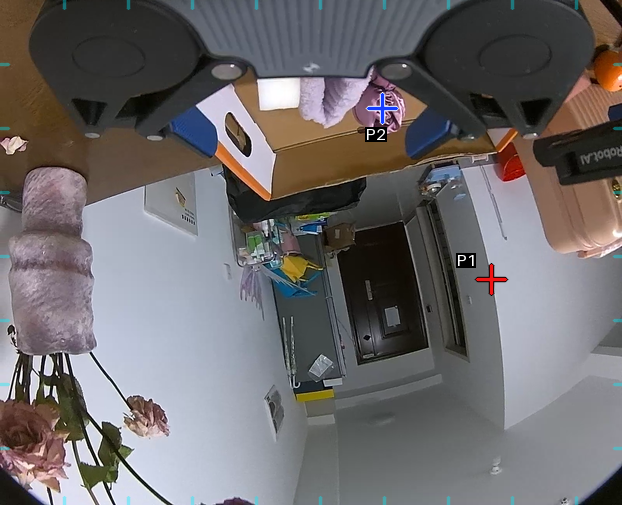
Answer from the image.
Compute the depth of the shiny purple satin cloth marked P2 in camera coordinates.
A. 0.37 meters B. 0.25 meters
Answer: B
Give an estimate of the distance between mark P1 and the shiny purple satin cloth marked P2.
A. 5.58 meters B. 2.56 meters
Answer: B
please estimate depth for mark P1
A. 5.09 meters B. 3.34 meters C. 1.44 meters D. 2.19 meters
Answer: D
